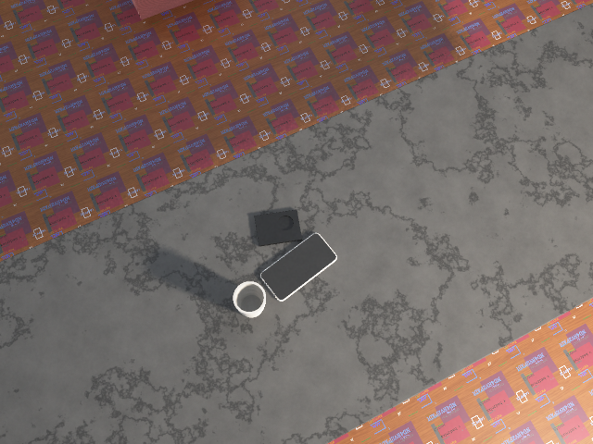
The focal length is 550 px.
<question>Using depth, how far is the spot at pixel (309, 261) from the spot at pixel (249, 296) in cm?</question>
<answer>13.9 cm</answer>
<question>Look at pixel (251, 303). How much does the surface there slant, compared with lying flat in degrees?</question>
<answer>0 deg</answer>
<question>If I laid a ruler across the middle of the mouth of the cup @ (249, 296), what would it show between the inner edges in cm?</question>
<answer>5.2 cm</answer>
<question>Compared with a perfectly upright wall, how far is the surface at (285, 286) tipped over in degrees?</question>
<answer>90 deg</answer>
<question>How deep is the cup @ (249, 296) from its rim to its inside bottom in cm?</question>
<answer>8.4 cm</answer>
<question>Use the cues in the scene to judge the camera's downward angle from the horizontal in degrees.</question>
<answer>72 deg</answer>
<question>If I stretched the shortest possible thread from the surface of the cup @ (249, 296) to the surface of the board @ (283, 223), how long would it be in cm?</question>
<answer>9.6 cm</answer>
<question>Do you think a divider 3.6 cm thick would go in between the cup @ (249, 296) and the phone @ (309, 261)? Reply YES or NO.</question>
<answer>NO</answer>
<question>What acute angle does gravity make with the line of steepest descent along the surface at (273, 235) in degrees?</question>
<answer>90 deg</answer>
